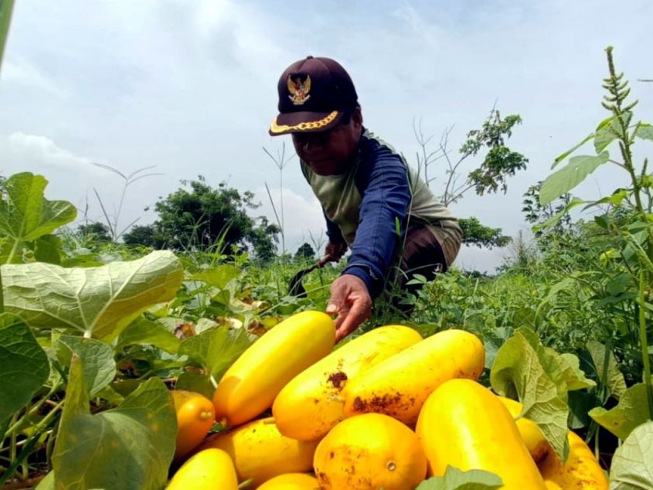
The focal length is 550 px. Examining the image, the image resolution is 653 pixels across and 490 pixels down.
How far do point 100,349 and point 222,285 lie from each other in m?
0.71

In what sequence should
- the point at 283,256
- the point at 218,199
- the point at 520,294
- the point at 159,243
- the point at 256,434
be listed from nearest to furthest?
the point at 256,434 < the point at 520,294 < the point at 283,256 < the point at 159,243 < the point at 218,199

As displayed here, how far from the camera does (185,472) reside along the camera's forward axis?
0.75 meters

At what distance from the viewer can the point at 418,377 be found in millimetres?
826

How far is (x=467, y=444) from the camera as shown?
2.23 feet

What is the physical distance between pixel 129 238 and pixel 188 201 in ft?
64.7

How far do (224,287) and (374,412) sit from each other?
86 cm

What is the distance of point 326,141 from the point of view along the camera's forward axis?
2684mm

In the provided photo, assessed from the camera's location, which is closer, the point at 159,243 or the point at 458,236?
the point at 458,236

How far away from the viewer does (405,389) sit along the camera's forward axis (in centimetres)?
82

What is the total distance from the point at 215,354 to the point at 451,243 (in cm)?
223

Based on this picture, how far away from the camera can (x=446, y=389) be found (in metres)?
0.77

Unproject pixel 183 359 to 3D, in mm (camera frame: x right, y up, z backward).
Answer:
(-278, -223, -1084)

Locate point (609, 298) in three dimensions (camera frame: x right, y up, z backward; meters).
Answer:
(0.56, -0.11, -1.07)

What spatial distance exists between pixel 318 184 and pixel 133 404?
2499mm

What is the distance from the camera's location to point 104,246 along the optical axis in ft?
10.3

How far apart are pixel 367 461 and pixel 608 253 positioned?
93 centimetres

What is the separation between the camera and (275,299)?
2.12 metres

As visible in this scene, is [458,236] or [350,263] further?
[458,236]

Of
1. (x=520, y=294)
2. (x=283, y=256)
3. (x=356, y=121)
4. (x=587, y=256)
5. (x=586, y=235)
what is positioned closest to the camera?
(x=587, y=256)

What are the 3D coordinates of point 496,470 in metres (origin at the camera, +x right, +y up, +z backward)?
(0.20, -0.27, -0.65)

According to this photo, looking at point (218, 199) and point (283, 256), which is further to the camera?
point (218, 199)

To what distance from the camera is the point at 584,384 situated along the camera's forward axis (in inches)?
35.9
